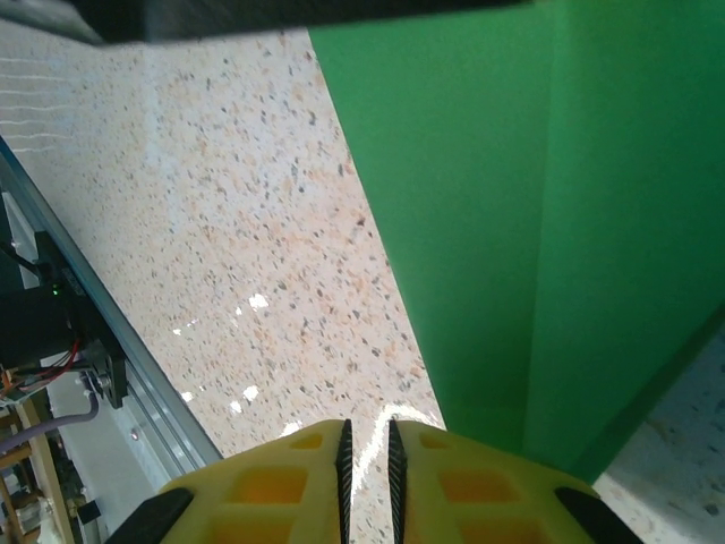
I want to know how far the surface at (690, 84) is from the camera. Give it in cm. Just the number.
6.3

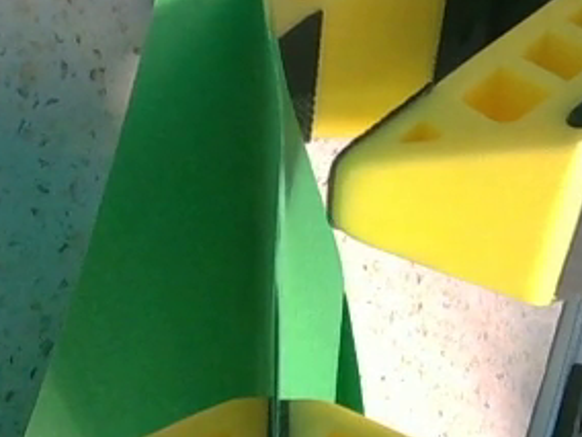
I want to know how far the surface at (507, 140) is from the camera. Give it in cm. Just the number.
11.8

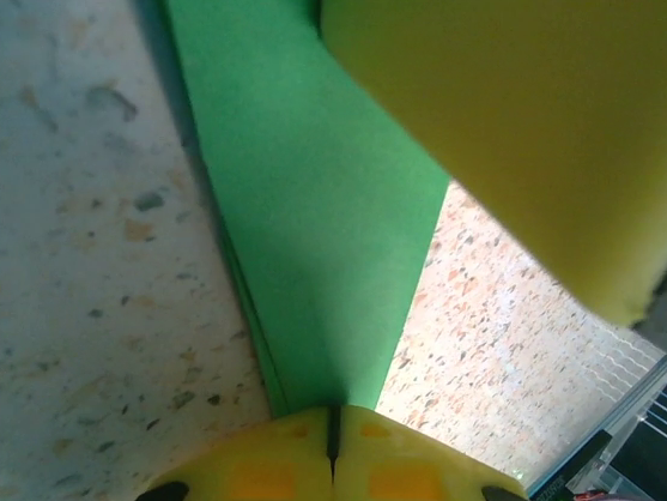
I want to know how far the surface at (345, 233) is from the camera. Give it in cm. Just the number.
6.7

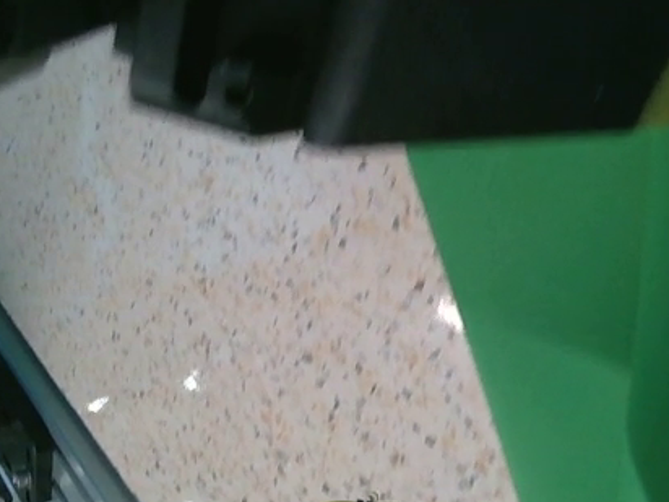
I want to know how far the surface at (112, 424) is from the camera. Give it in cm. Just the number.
29.4

